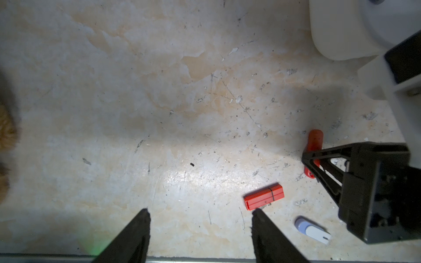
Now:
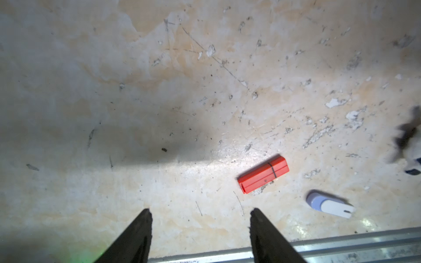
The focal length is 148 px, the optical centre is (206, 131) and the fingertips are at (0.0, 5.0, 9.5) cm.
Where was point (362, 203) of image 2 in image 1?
[337, 234]
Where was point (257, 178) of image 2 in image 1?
[259, 199]
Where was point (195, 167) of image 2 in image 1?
[212, 182]
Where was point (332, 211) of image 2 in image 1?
[314, 236]
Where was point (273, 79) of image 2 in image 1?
[280, 126]
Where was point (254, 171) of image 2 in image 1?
[257, 192]
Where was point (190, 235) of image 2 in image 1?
[198, 240]
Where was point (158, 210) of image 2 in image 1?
[176, 213]
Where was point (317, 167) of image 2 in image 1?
[305, 197]
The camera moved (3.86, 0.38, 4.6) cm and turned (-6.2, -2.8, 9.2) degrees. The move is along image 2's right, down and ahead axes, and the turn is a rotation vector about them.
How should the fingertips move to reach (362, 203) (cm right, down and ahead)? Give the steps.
Match in image 1: (337, 234)
Lens distortion: small
With the camera's turn undone = (337, 234) rotated by (6.2, 2.8, -9.2) degrees = (356, 194)
Parallax in y = 194 - 203 = -9 px, too small to triangulate
Depth ~ 18.9 cm
Right of the camera ~ 20.1 cm
Down from the camera ~ 8.7 cm
Offset = (right, down, depth) - fingertips = (20.1, 8.7, 18.9) - (0.0, 5.0, 9.5) = (20.1, 3.7, 9.4) cm
Between the fingers? no
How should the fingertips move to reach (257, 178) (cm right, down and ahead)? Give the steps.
Match in image 1: (259, 199)
Lens distortion: small
With the camera's turn undone = (259, 199) rotated by (6.2, 2.8, -9.2) degrees = (274, 172)
Parallax in x = 274 - 257 = 17 px
Pixels from centre = 274 - 206 = 68 px
Depth = (focal length * move right - pixels from centre * move ahead) / parallax = (148 * 3.86 - 68 * 4.6) / 17 = (571.28 - 312.8) / 17 = 258.48 / 17 = 15.2 cm
Right of the camera ~ 5.2 cm
Down from the camera ~ 4.6 cm
Offset = (right, down, depth) - fingertips = (5.2, 4.6, 15.2) - (0.0, 5.0, 9.5) = (5.2, -0.4, 5.7) cm
Between the fingers? no
